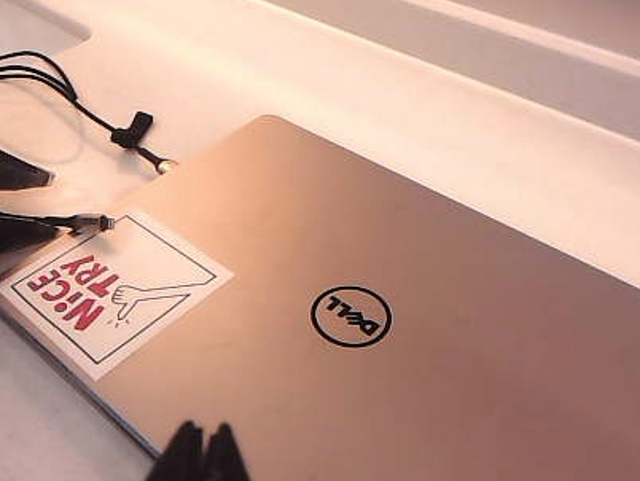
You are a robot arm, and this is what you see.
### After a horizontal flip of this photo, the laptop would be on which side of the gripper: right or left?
left

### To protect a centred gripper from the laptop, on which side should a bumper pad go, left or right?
right

